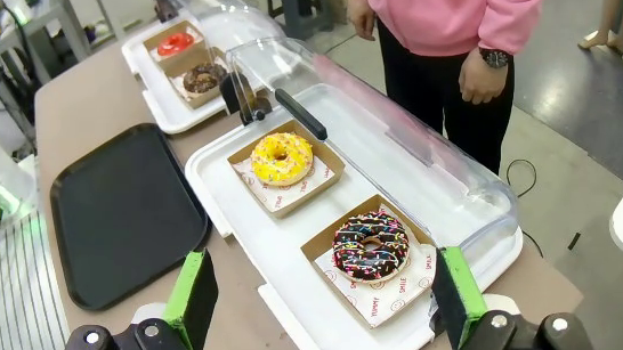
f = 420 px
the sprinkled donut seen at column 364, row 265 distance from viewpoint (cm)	48.3
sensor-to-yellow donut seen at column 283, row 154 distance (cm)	62.9
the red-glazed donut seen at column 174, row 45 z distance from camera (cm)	94.8
